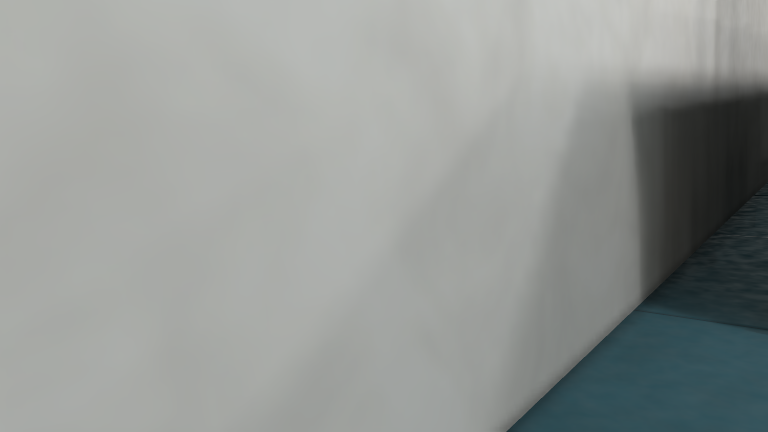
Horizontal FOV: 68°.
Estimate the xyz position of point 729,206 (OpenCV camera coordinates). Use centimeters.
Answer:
(153.5, -4.2, 250.9)

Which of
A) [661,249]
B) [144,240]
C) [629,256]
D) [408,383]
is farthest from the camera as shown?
[661,249]

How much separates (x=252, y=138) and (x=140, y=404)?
0.871ft

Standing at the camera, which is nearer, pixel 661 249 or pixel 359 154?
pixel 359 154

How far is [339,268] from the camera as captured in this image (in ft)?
2.195

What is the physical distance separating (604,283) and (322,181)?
0.949 m

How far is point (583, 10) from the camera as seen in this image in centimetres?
118.1

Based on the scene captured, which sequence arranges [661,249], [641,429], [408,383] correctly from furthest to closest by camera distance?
[661,249] > [641,429] > [408,383]

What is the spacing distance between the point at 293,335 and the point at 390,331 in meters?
0.168

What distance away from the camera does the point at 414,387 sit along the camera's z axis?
79.3 cm

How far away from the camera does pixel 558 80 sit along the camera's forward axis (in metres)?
1.104

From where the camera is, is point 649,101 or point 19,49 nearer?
point 19,49

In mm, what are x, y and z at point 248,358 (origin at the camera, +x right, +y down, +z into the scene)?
(-138, 145, 576)

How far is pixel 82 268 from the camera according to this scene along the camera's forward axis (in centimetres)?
45.0

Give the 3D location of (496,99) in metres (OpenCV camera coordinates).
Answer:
(0.185, -0.191, 0.927)

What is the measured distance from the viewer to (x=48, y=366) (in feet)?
1.424

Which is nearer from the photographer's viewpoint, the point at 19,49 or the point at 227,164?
the point at 19,49

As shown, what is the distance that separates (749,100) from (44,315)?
3185 mm

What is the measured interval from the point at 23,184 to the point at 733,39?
2.748m

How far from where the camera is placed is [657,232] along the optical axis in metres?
1.671

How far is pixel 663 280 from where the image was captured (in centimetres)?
174.5

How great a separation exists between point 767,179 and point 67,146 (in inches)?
153.42

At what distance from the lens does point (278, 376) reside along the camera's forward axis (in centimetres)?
60.6
